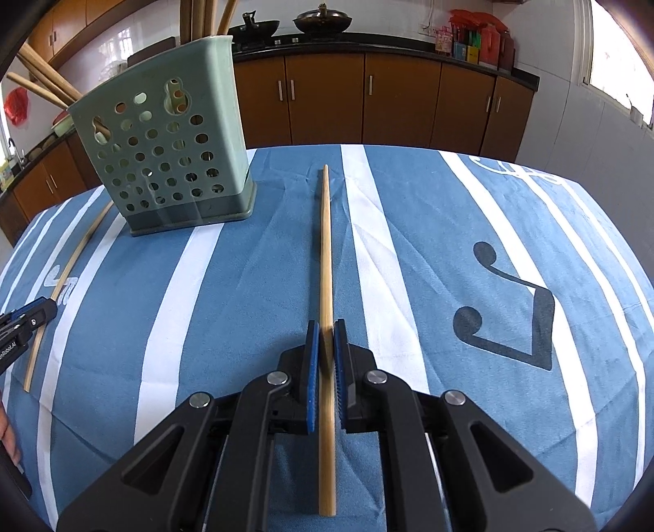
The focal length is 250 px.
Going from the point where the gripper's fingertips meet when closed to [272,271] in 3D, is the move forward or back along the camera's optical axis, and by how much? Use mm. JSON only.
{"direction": "forward", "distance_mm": 33}

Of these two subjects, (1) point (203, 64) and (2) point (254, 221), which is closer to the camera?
(1) point (203, 64)

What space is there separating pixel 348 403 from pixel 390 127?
4.692 feet

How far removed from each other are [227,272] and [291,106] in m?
1.219

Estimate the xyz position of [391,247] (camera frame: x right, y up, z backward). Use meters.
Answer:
(0.046, 0.013, -0.175)

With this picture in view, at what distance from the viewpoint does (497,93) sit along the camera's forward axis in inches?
38.16

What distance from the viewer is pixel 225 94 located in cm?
12.8

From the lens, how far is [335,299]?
0.148m

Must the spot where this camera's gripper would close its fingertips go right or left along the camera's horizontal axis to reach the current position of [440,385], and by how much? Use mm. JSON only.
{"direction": "right", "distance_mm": 58}

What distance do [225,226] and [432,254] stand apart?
0.163 meters

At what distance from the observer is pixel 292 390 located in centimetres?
7.8

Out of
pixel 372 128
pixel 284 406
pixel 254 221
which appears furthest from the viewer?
pixel 372 128

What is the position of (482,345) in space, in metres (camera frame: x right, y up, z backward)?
(0.091, -0.047, -0.123)

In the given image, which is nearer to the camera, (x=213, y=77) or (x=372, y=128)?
(x=213, y=77)

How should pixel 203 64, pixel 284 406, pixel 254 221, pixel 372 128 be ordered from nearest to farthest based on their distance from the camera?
pixel 284 406 < pixel 203 64 < pixel 254 221 < pixel 372 128

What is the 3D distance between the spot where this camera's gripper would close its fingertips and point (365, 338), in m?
0.020

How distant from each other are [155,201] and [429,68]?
139.3 centimetres

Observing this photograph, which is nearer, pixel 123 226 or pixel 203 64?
pixel 203 64

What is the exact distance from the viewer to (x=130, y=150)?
0.425 ft

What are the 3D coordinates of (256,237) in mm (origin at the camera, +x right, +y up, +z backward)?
(-52, 22, -184)

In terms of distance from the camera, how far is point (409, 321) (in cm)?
13.7

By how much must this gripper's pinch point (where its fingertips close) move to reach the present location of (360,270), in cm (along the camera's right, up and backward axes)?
(2.1, 3.3, -3.2)

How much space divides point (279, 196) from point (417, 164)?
0.163 m

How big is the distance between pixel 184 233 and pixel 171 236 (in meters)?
0.013

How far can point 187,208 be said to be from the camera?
183 mm

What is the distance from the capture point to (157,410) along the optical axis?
3.89 inches

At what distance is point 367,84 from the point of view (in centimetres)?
101.0
